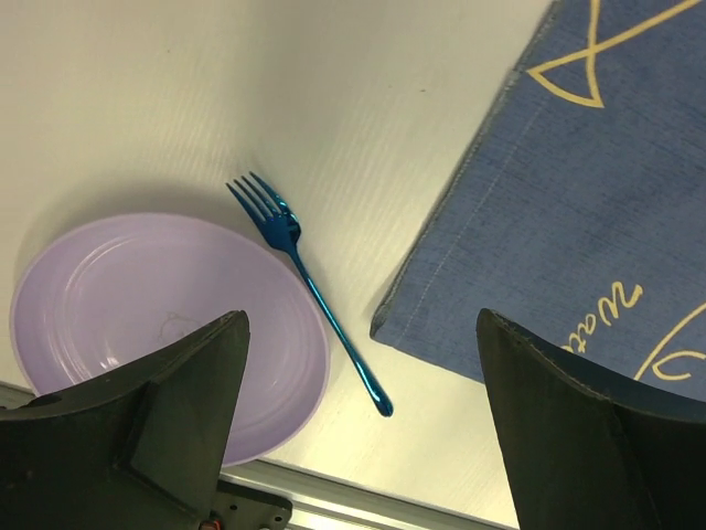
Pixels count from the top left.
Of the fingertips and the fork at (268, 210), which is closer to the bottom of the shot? the fingertips
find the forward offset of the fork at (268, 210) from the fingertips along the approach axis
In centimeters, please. 11.3 centimeters
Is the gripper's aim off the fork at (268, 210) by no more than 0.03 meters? no
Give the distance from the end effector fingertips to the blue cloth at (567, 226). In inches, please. 7.4 inches
